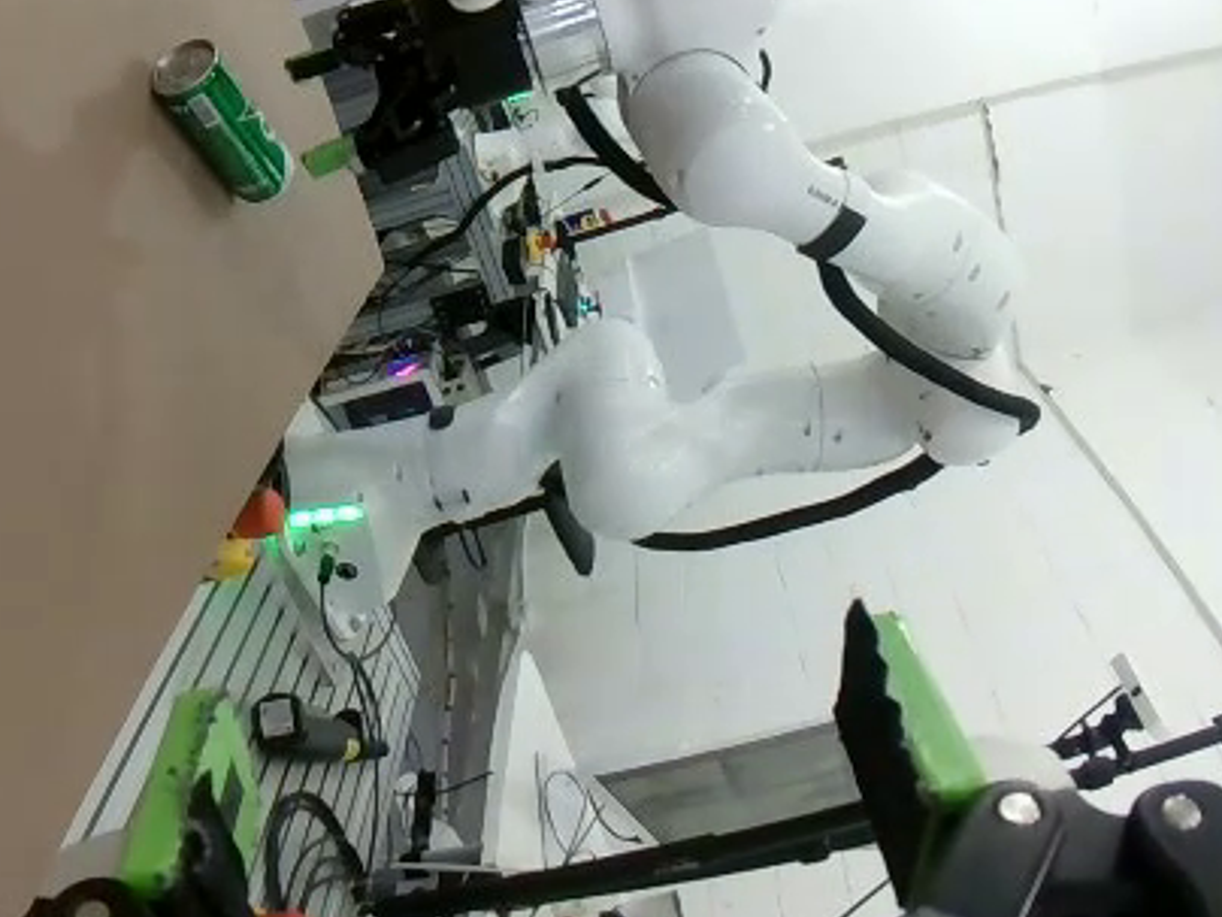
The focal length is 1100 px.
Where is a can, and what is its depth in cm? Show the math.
Position in the image: (225, 119)
Edges: (191, 146), (253, 102)
Size in pixels = sqrt((253 - 191)^2 + (146 - 102)^2) = 76 px
True size ≈ 5.5 cm
Distance from the camera = focal length * true size / size in pixels = 1100 * 5.5 / 76 = 79.6 cm
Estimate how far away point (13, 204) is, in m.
0.530
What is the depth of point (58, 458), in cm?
52.6
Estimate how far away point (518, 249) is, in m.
2.843
